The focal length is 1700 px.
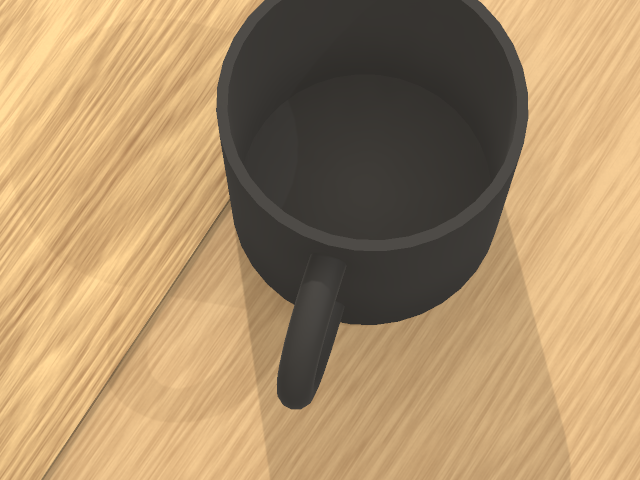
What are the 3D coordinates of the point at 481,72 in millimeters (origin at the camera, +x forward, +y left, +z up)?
(482, -46, 48)

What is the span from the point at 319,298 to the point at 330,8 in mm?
89

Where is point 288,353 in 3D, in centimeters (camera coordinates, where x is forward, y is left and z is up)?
(44.2, 0.8, -3.0)

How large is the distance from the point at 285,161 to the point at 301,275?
5.7 centimetres

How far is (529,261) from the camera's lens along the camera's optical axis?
51.6cm

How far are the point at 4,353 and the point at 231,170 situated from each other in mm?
106

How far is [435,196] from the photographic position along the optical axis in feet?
1.689

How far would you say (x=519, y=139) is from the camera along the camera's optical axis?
0.444 meters

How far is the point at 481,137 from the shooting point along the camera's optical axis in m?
0.515

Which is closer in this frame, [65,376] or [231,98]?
[231,98]

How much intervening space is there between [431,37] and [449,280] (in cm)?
7.0

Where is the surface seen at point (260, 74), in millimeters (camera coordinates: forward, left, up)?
(487, 17, 47)

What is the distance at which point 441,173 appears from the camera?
51.7 centimetres

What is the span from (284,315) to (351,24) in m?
0.090

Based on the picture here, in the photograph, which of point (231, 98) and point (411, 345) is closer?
point (231, 98)

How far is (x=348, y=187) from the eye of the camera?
516mm

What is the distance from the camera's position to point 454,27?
0.474m

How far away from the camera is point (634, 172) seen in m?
0.524

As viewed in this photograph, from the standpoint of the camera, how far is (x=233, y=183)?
45.5cm

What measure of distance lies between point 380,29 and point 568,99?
0.238ft

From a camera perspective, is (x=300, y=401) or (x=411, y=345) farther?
(x=411, y=345)
